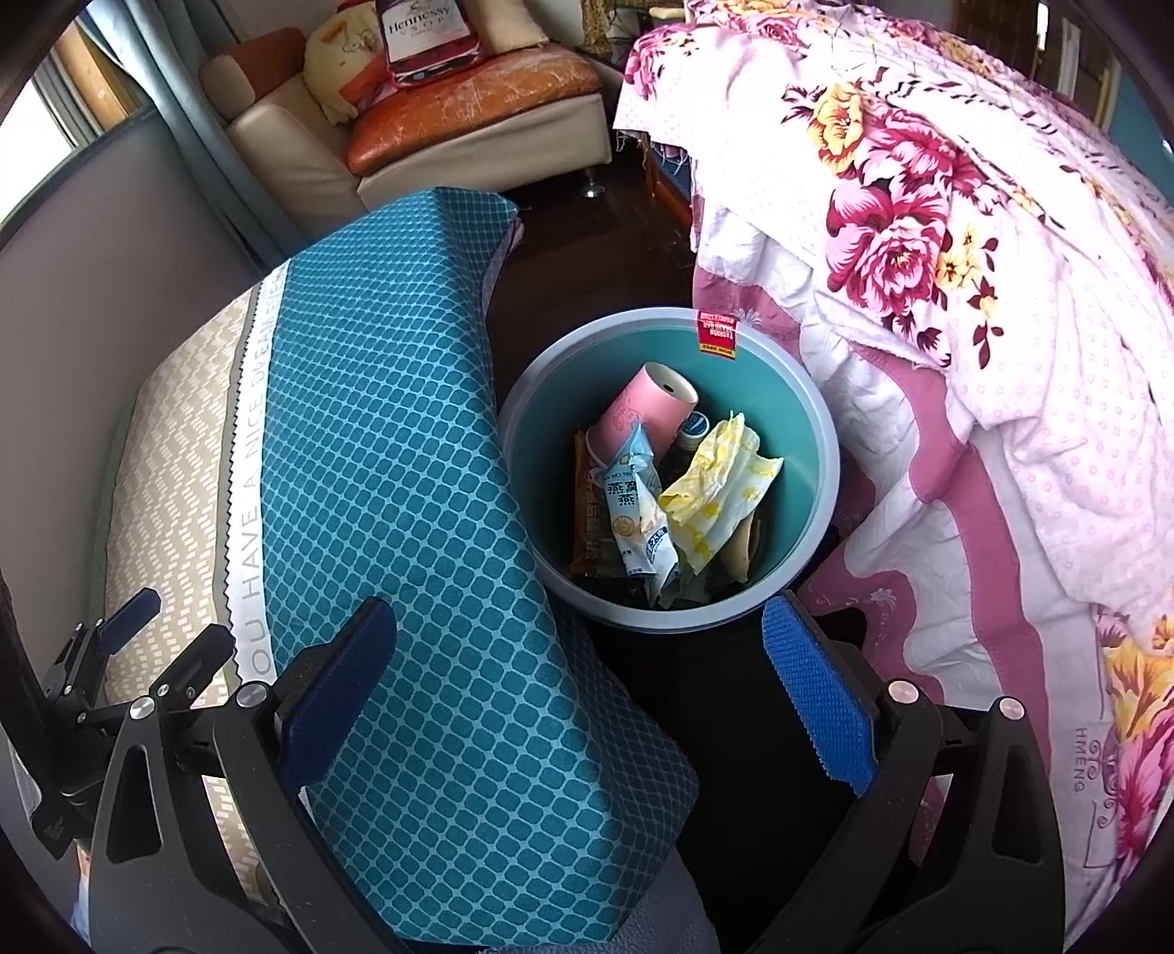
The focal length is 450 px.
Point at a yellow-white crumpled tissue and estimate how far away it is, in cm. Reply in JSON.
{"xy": [723, 489], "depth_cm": 32.4}
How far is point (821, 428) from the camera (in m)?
0.274
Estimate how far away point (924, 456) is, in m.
0.259
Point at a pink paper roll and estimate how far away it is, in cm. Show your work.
Location: (646, 408)
Edge pixels: (615, 397), (671, 445)
Span in the image = sqrt((671 - 615)**2 + (445 - 397)**2) = 74 px
Real span ~ 6.1 cm
Depth = focal length * real span / span in the image = 450 * 6.1 / 74 = 37.1 cm
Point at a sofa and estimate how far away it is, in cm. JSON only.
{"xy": [470, 96], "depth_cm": 78.5}
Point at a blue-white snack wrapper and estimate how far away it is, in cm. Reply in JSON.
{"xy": [635, 514], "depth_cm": 31.3}
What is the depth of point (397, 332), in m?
0.309
